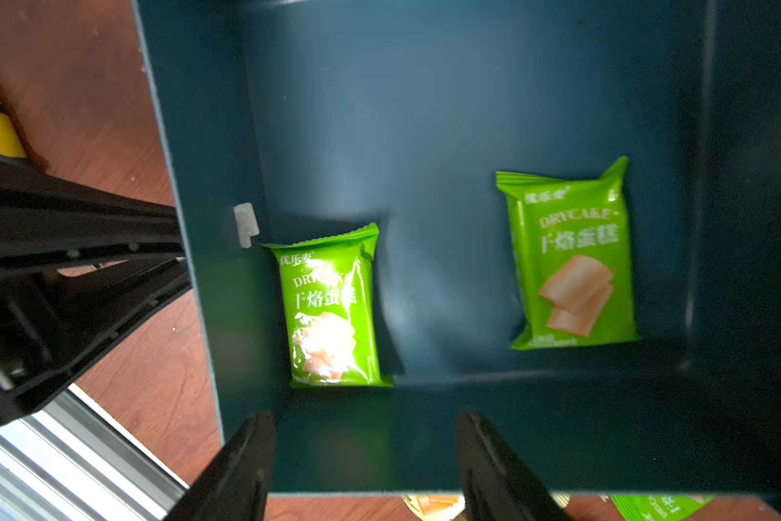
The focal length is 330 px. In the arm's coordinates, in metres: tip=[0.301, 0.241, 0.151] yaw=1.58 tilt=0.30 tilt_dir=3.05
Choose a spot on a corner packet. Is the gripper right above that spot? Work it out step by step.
Corner packet: pixel (332, 306)
Where the gripper would land: (366, 318)
Gap right in the picture ≈ -0.018 m
Gap up in the picture ≈ 0.005 m
Picture right, in the arm's axes = (cos(yaw), sin(yaw)) = (cos(1.58), sin(1.58)) = (-0.009, 1.000)
Picture up, in the arm's axes = (-sin(yaw), cos(yaw)) = (-1.000, -0.009)
Move = gap right × picture right + gap up × picture up = -0.018 × (-0.009, 1.000) + 0.005 × (-1.000, -0.009) = (-0.005, -0.018) m
Goal = tip + move = (0.301, 0.241) + (-0.005, -0.018) = (0.296, 0.223) m
Distance to move = √((-0.005)² + (-0.018)²) = 0.019 m
Lined up (within 0.02 m)? 0.019 < 0.02, so yes
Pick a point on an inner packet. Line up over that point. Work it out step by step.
Inner packet: pixel (573, 257)
Where the gripper would land: (366, 318)
Gap right in the picture ≈ 0.105 m
Gap up in the picture ≈ 0.034 m
Picture right, in the arm's axes = (cos(yaw), sin(yaw)) = (cos(1.58), sin(1.58)) = (-0.009, 1.000)
Picture up, in the arm's axes = (-sin(yaw), cos(yaw)) = (-1.000, -0.009)
Move = gap right × picture right + gap up × picture up = 0.105 × (-0.009, 1.000) + 0.034 × (-1.000, -0.009) = (-0.035, 0.105) m
Goal = tip + move = (0.301, 0.241) + (-0.035, 0.105) = (0.266, 0.346) m
Distance to move = √((-0.035)² + 0.105²) = 0.111 m
Already lined up (within 0.02 m)? 0.111 ≥ 0.02, so no
